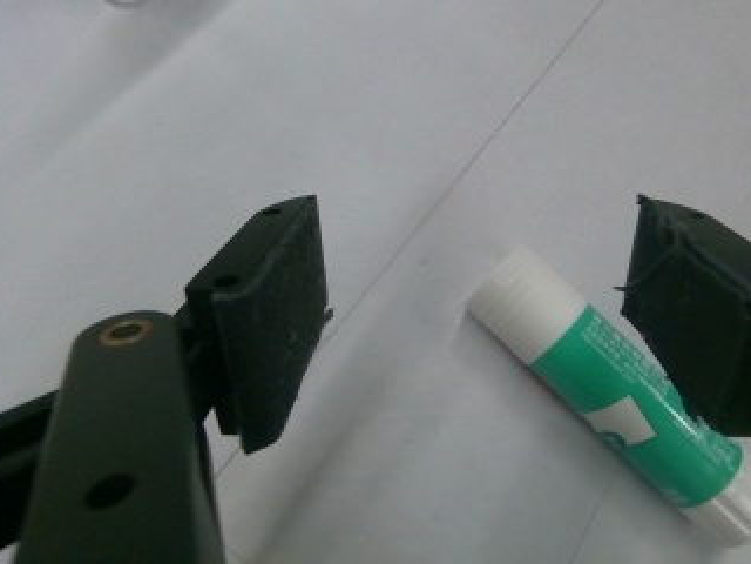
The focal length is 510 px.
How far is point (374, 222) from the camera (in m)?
0.166
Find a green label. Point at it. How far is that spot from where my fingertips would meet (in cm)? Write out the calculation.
Where the fingertips would meet: at (465, 259), depth ≈ 10.8 cm
Green label: at (611, 384), depth ≈ 13.6 cm
Forward = object depth - fingertip depth = 13.6 - 10.8 = 2.8 cm
Right of the fingertips ≈ 4.0 cm
Down from the fingertips ≈ 3.2 cm
Total distance = sqrt(forward^2 + right^2 + down^2) = sqrt(2.8^2 + 4.0^2 + 3.2^2) = 5.8 cm
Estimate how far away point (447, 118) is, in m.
0.184
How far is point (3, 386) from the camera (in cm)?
13.3
